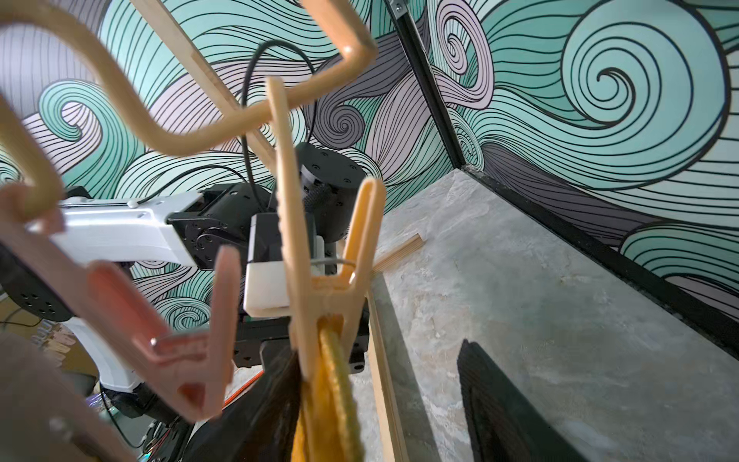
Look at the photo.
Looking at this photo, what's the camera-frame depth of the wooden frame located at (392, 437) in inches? That's 11.2 inches.
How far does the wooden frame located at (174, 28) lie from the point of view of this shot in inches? 12.3 inches or so.
